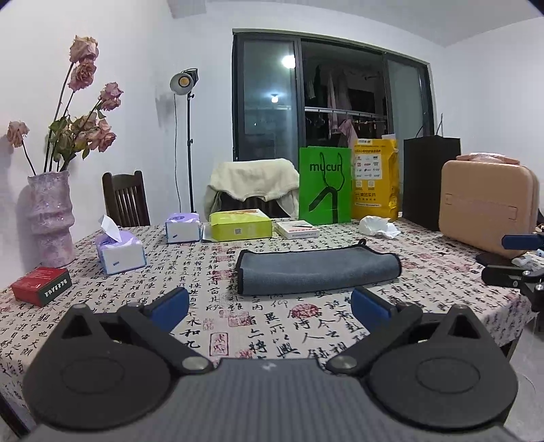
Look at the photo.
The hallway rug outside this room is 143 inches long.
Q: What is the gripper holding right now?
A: Nothing, it's empty.
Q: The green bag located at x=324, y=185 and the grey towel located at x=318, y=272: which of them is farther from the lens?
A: The green bag.
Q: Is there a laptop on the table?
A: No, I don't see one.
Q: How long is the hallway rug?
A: The hallway rug is 143 inches long.
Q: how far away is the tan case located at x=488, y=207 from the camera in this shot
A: 46.8 centimeters.
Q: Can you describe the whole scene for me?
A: A table with a patterned cloth has a dark, flat item in the middle and several small boxes around it, with a vase of pink flowers on the left. Toward the back are a green bag and a yellow bag, and behind the table are chairs, a floor lamp and a dark-framed wardrobe with clothes hanging inside. Two black gripper fingers show at the bottom of the view.
